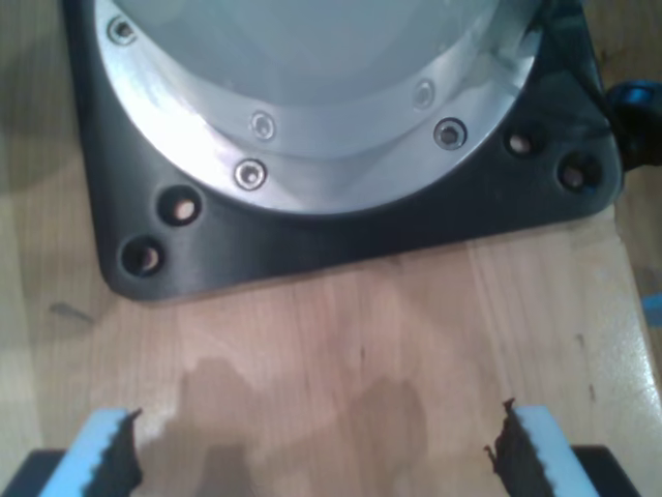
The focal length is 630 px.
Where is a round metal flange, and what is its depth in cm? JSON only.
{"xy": [334, 163], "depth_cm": 14.1}
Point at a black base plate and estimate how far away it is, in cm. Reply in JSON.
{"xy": [500, 192], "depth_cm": 17.5}
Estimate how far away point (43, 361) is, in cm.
17.9
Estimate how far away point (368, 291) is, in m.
0.18
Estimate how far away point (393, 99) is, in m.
0.11
